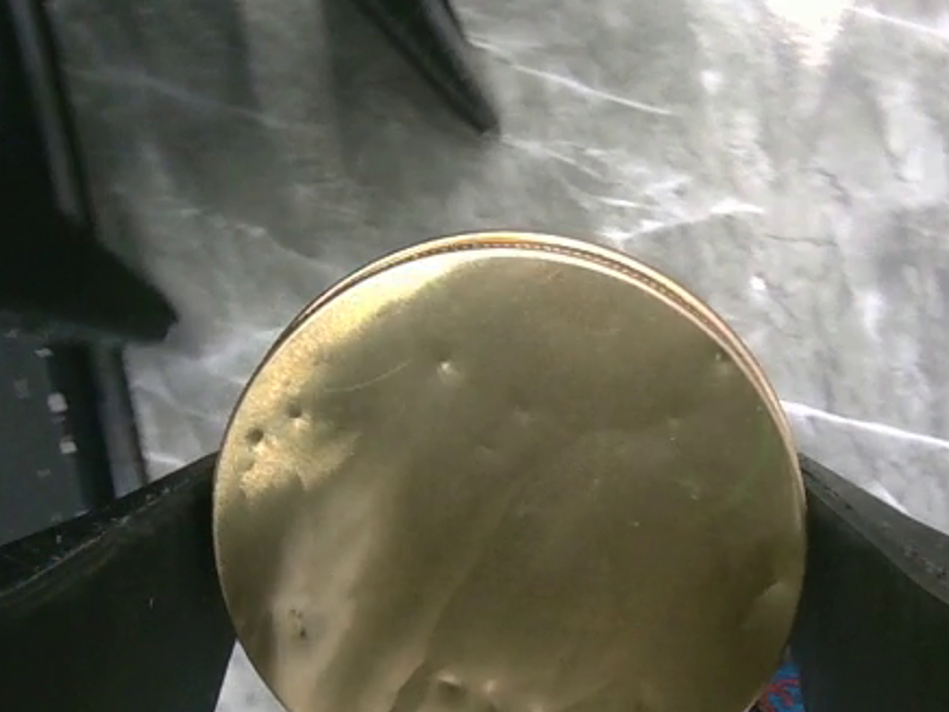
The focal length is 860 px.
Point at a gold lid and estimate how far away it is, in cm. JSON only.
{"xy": [508, 545], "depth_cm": 11.2}
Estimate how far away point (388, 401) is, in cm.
11.0
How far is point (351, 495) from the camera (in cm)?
11.3
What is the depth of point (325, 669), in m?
0.117
